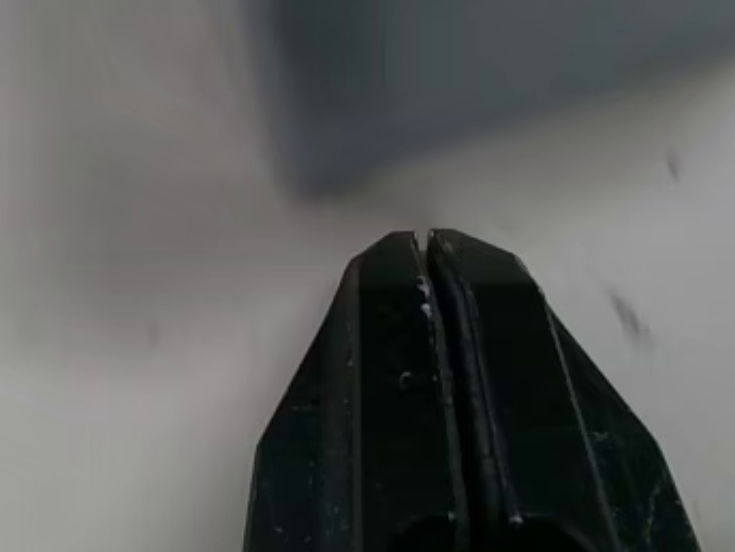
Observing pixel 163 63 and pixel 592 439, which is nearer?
pixel 592 439

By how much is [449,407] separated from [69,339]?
0.051m

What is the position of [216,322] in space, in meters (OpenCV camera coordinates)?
(-0.018, 0.005, 0.098)

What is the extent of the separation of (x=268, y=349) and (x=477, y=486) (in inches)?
1.55

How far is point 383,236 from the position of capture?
0.317 ft

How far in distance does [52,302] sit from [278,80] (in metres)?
0.046

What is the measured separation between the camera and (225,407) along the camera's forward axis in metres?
0.094

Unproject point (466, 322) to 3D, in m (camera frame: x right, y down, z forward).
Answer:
(0.009, 0.004, 0.075)

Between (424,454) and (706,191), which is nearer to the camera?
(424,454)

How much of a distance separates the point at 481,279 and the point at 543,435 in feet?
0.067

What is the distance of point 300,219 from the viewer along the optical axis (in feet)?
0.334

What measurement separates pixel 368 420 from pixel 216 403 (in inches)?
1.35

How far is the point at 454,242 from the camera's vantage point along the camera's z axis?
0.305 feet

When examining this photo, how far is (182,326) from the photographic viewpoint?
9.7 cm

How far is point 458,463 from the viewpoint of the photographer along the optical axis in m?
0.064

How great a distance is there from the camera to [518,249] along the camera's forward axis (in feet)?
0.324

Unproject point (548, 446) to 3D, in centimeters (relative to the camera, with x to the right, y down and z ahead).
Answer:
(1.3, 1.2, 6.4)

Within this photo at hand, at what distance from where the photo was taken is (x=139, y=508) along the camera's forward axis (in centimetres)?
9.1

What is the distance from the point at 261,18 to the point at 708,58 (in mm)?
66

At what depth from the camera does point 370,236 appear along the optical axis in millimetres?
98
